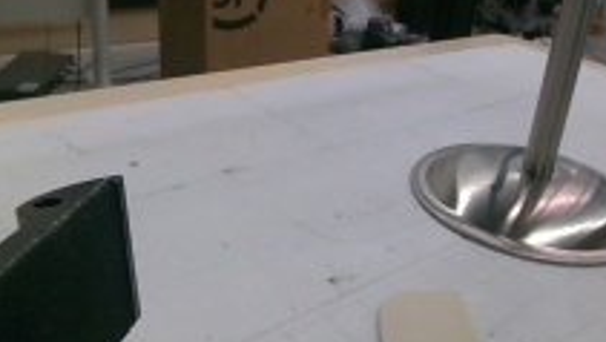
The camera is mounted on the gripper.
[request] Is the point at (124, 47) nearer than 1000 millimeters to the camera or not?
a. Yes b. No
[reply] b.
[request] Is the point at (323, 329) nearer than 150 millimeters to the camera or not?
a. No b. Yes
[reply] a.
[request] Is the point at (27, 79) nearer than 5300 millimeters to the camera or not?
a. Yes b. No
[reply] a.
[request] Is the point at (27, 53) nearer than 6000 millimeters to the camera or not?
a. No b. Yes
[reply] b.
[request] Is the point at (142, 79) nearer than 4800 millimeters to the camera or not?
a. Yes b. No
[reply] a.
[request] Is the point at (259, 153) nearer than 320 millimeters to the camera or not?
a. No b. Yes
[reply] a.
